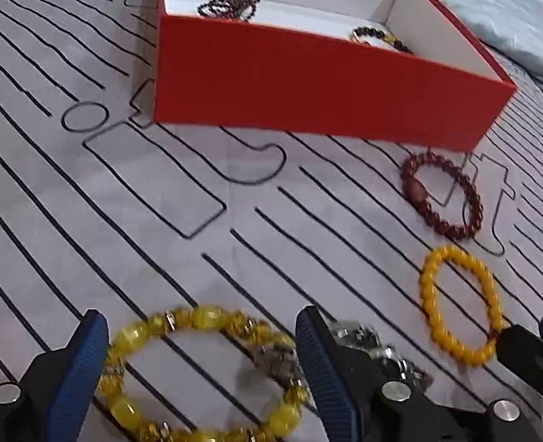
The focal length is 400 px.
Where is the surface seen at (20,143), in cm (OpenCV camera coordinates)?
(-12.5, -3.9, 16.8)

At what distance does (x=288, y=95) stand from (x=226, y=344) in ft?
0.414

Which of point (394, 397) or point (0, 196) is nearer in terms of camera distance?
point (394, 397)

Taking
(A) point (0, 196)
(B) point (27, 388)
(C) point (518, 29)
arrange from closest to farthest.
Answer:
1. (B) point (27, 388)
2. (A) point (0, 196)
3. (C) point (518, 29)

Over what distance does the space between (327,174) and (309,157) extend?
0.53 inches

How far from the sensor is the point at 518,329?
5.78 inches

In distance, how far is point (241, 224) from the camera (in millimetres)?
181

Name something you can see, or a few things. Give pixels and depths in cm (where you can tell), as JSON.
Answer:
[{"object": "silver chain", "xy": [356, 335]}, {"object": "chunky yellow bracelet", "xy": [199, 386]}, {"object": "striped quilt", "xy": [6, 243], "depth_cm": 14.0}, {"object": "red box", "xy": [316, 88], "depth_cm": 19.8}]

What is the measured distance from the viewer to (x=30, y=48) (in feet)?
0.682

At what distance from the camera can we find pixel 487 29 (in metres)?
0.420

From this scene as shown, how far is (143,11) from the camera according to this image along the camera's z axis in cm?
26.3

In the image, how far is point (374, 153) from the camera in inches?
9.22

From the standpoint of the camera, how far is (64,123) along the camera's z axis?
0.183 metres

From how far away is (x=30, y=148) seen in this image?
0.551ft

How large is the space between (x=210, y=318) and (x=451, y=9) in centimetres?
46.2

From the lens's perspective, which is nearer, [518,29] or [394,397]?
[394,397]

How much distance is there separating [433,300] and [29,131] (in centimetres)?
22.3

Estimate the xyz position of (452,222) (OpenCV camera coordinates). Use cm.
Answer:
(11.1, 0.2, 22.4)
